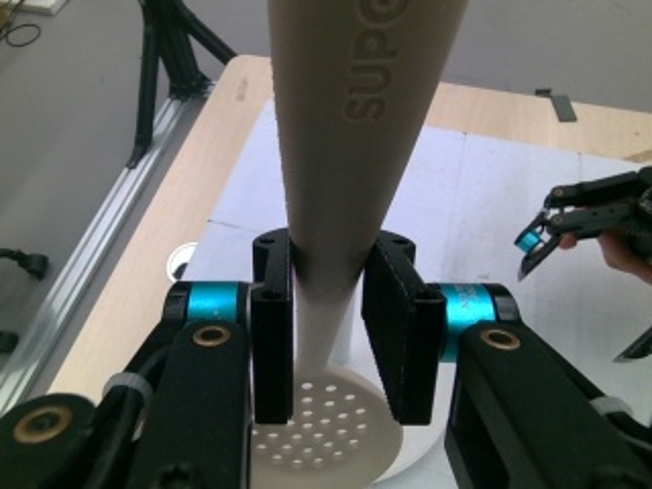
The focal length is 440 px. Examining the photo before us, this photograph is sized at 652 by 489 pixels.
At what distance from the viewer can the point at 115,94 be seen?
4.803ft

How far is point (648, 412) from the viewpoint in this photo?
15.47 inches

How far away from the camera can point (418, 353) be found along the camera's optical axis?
80mm

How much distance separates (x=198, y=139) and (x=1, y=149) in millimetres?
1202

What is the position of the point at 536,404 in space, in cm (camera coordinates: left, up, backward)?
(-2.6, -2.0, -5.8)

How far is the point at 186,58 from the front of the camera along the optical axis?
133.1 cm

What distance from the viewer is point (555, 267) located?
0.457 m

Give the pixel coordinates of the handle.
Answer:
[355, 123]

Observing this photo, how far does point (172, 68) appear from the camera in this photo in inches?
52.48

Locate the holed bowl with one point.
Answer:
(324,432)

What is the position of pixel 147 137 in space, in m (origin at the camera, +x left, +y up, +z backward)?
(0.547, 0.328, -1.311)

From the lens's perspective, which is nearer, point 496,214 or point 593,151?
point 496,214

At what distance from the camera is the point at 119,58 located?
1551mm

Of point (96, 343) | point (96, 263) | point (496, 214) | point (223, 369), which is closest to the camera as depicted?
point (223, 369)

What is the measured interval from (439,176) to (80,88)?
57.57 inches

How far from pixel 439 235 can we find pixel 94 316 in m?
0.372

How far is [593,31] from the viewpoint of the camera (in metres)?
1.582

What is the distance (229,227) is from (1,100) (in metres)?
1.503

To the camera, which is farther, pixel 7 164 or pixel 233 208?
pixel 7 164
